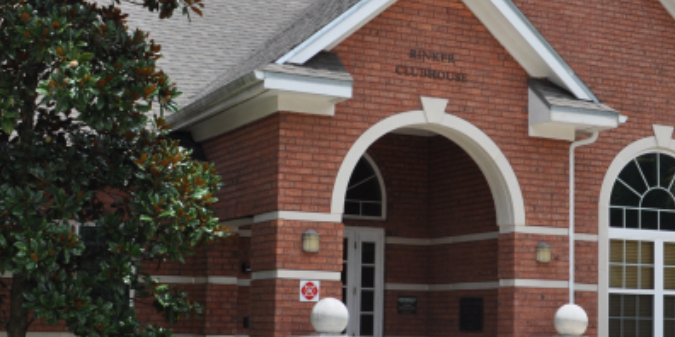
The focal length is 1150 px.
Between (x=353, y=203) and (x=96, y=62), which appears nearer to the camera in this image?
(x=96, y=62)

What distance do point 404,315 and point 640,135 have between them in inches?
167

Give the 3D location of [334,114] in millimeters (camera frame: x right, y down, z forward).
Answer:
(-26, -633, 13656)

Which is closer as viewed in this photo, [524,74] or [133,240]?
[133,240]

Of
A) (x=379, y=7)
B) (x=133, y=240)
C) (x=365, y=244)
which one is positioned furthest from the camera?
(x=365, y=244)

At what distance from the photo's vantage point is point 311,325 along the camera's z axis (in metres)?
13.3

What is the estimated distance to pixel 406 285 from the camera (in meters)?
16.6

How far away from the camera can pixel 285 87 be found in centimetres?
1289

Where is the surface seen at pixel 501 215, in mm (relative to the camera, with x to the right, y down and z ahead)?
(2105, 602, 14666)

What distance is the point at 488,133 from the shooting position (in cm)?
1444

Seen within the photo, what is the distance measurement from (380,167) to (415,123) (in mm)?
2739

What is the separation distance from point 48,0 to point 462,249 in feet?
22.1

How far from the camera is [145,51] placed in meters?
12.1

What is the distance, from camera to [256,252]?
45.2ft

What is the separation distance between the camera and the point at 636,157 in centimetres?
1610

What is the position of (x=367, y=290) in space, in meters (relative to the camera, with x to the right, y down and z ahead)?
(0.43, 1.75, 16.60)

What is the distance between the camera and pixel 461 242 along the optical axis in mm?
15971

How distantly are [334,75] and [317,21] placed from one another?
5.19 feet

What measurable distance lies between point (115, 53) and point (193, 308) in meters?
2.88

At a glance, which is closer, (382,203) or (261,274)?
(261,274)

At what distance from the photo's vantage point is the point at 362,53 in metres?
13.9

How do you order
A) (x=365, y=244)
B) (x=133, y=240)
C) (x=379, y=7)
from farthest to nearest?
(x=365, y=244) → (x=379, y=7) → (x=133, y=240)

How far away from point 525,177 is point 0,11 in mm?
6636
